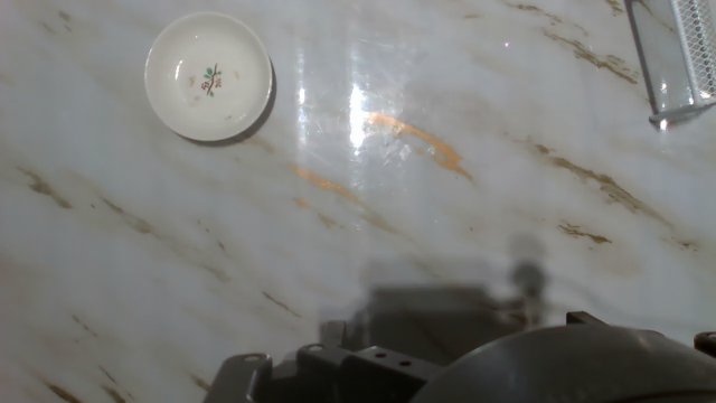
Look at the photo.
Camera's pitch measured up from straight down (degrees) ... 2
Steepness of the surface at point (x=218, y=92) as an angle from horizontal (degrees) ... 1
